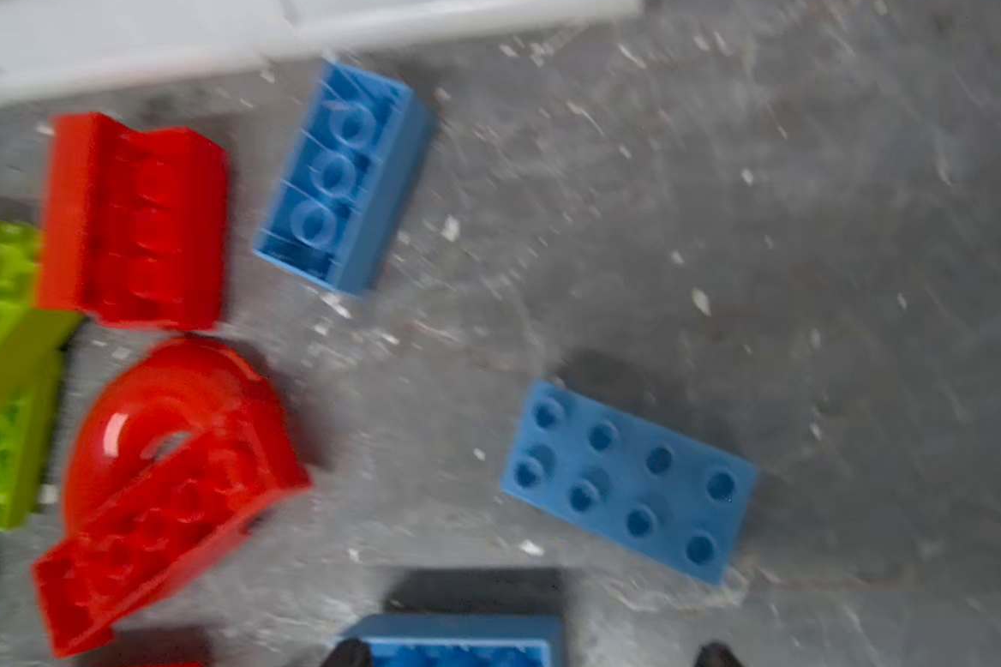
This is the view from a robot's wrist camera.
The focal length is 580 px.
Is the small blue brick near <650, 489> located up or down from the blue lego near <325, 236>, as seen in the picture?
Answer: Down.
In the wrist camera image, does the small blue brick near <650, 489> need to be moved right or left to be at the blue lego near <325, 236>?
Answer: Left.
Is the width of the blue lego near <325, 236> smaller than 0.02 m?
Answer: No.
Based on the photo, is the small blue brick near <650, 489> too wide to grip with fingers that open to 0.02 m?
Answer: Yes.
